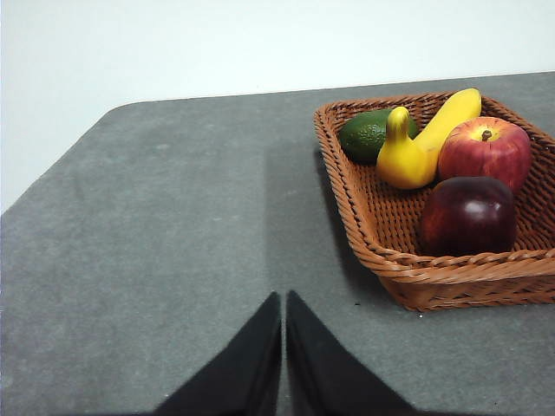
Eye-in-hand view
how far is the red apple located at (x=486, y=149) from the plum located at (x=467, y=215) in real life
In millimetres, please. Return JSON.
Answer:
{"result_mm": 84}
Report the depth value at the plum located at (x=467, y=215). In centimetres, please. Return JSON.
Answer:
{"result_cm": 25.2}
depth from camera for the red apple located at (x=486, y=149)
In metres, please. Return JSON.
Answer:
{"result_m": 0.307}
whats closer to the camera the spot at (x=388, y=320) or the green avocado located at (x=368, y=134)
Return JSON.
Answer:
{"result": "spot at (x=388, y=320)"}
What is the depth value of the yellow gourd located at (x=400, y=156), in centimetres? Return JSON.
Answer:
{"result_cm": 31.9}
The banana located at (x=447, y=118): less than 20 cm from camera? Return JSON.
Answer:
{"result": false}
